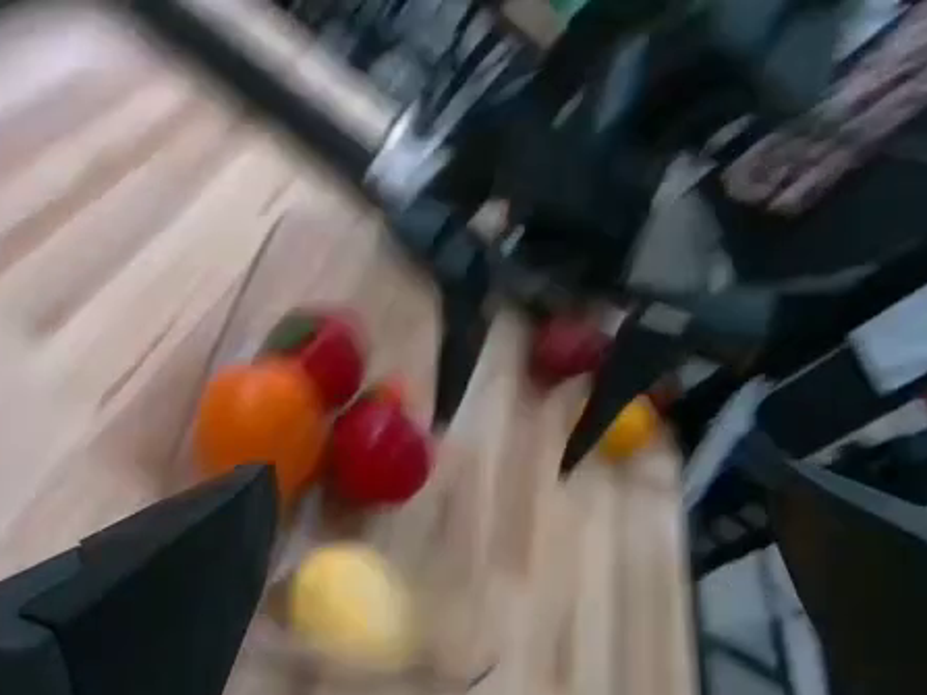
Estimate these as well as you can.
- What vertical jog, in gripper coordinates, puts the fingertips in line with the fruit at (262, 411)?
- 8.1 centimeters down
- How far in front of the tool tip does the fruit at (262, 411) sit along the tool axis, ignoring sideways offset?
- 23.0 centimeters
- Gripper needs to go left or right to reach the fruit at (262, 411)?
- left
